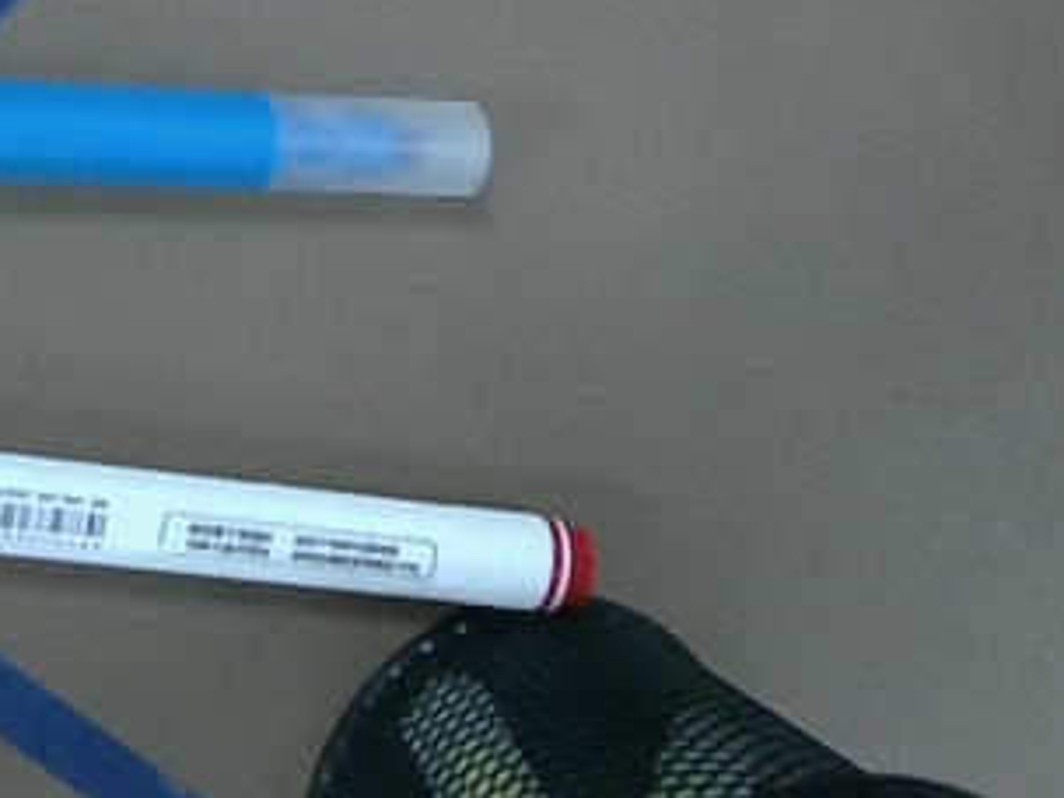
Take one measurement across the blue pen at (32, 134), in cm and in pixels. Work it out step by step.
Real span ≈ 1.4 cm
Edges: (31, 180), (35, 86)
Apparent span = √((35 − 31)² + (180 − 86)²) = 94 px
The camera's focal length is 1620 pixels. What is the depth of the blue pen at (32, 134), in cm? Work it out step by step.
Distance from the camera = focal length × real span ÷ apparent span = 1620 × 1.4 ÷ 94 = 24.1 cm
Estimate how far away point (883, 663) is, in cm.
29.8
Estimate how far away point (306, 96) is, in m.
0.255
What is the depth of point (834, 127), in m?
0.291
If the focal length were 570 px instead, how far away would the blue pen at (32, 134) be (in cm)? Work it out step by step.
Distance from the camera = focal length × real span ÷ apparent span = 570 × 1.4 ÷ 94 = 8.5 cm
